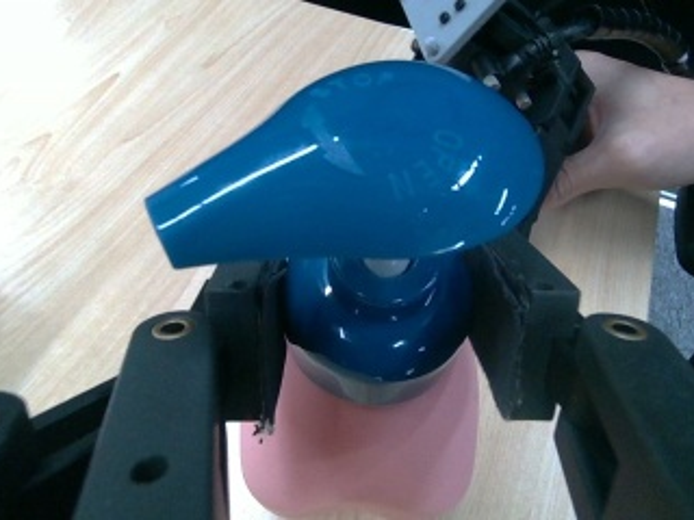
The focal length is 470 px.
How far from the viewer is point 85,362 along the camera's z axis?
0.751ft

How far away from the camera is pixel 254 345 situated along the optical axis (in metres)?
0.08

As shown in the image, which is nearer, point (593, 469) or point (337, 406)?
point (593, 469)

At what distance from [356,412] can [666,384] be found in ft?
0.19

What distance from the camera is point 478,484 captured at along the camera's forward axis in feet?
0.68

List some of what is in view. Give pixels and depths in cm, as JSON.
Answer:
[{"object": "pink pump bottle", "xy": [371, 460], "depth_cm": 10.4}]

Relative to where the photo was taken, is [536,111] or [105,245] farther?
[105,245]

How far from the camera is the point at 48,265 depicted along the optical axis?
0.844 feet

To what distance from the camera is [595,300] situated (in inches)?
10.32

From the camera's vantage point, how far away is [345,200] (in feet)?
0.22

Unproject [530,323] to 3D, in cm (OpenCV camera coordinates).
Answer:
(3.1, 1.1, 8.0)

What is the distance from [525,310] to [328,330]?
1.45 inches

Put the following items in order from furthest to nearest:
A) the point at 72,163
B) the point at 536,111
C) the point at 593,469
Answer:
the point at 72,163 → the point at 536,111 → the point at 593,469

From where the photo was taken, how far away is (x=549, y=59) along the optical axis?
190 mm

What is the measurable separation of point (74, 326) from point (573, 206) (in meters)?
0.30

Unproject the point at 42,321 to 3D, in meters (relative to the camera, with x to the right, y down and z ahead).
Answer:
(-0.157, 0.032, 0.239)

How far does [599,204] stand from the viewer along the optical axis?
299 mm

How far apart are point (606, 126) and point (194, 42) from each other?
12.12 inches
